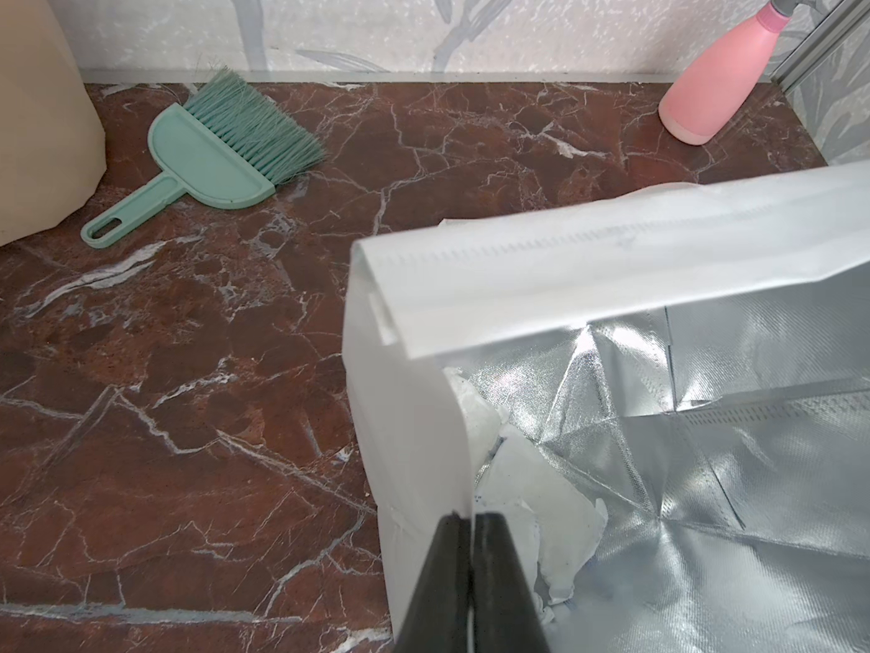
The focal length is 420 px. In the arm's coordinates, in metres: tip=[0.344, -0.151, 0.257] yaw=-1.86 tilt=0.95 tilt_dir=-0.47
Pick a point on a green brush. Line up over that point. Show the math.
Green brush: at (227, 147)
Going straight down, the gripper lands at: (389, 523)
Offset right in the image: about -0.173 m
Offset up in the image: about 0.289 m
Image right, in the arm's axes = (cos(yaw), sin(yaw)) = (cos(-1.86), sin(-1.86)) = (-0.285, -0.958)
Image up, in the arm's axes = (-sin(yaw), cos(yaw)) = (0.958, -0.285)
Move = offset right * image right + offset up * image up = -0.173 * (-0.285, -0.958) + 0.289 * (0.958, -0.285) = (0.326, 0.083) m
New position = tip + move = (0.344, -0.151) + (0.326, 0.083) = (0.670, -0.068) m
Length of the move = sqrt(0.326^2 + 0.083^2) = 0.336 m
Lined up before moving (within 0.02 m)? 0.336 >= 0.02, so no
